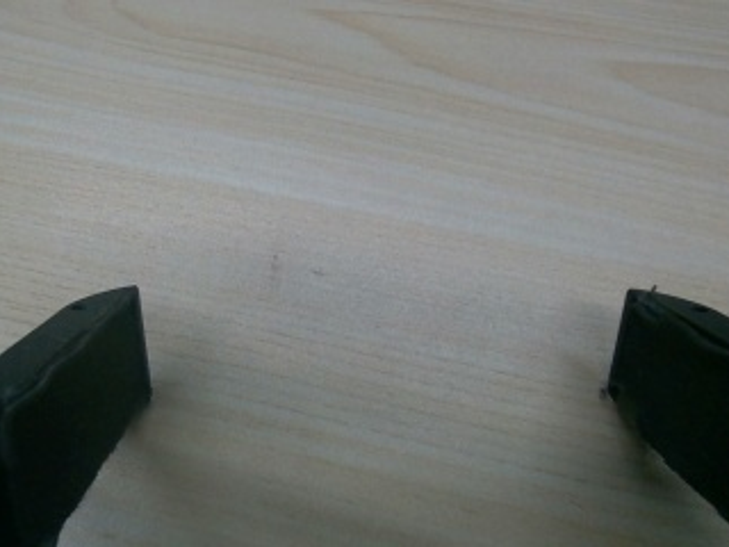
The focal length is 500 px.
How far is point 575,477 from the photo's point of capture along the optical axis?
9.5 cm

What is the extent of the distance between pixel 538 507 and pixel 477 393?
2.3 centimetres

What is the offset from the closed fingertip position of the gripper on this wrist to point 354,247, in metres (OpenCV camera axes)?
(-0.004, -0.013, 0.002)

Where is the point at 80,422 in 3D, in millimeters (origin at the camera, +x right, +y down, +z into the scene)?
(-37, 20, 63)

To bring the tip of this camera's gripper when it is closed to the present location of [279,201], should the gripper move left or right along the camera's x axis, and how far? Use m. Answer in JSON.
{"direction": "left", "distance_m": 0.023}

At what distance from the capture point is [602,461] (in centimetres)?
9.7

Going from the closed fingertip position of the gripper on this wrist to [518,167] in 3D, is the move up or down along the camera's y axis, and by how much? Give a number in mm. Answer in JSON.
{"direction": "up", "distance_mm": 34}

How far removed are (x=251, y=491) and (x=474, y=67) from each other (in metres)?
0.126

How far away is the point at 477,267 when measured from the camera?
0.377 ft

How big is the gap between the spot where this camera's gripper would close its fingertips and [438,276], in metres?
0.016

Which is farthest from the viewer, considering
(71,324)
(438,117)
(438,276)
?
(438,117)

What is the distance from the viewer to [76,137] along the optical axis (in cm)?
12.5

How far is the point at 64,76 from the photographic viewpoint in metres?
0.135

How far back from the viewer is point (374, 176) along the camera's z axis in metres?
0.125

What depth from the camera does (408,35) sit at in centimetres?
15.1

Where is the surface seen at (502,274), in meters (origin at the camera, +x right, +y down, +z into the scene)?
(0.031, 0.000, 0.115)

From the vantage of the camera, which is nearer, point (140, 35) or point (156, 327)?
point (156, 327)

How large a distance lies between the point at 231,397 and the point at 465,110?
0.097 meters

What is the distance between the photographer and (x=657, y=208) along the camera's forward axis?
0.126 m

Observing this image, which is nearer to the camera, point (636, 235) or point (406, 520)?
point (406, 520)

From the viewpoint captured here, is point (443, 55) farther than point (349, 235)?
Yes

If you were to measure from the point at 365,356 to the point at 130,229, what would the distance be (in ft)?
0.206

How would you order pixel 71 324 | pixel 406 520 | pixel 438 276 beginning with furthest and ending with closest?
pixel 438 276
pixel 406 520
pixel 71 324

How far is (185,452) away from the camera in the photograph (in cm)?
9.2

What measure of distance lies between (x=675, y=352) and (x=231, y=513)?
0.254 ft

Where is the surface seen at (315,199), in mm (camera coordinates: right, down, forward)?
(-12, -18, 121)
